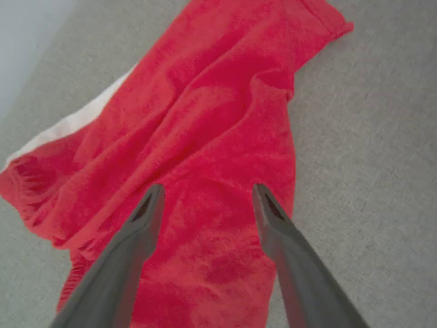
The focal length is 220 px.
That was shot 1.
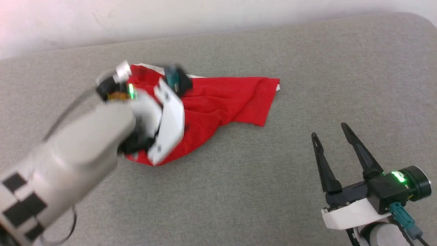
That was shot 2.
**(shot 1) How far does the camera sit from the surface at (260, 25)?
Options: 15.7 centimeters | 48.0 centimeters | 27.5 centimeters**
15.7 centimeters

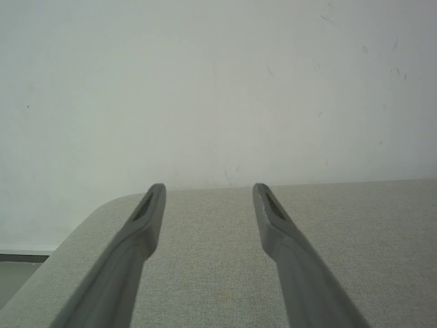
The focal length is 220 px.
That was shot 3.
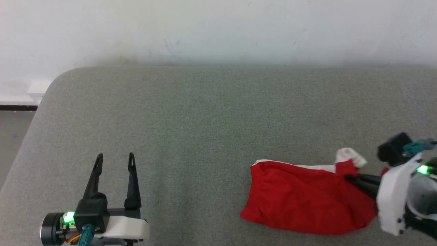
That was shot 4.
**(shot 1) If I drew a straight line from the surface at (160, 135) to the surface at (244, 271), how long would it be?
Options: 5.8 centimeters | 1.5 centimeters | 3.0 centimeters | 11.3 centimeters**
11.3 centimeters

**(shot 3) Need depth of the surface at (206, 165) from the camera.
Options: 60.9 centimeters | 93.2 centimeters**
60.9 centimeters

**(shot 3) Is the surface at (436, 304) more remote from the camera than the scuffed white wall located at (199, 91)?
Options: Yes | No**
No

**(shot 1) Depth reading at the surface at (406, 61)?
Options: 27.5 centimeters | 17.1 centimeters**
17.1 centimeters

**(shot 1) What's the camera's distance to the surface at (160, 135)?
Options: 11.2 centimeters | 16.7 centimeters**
16.7 centimeters

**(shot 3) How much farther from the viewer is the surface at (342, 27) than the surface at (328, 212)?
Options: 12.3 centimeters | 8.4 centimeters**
8.4 centimeters

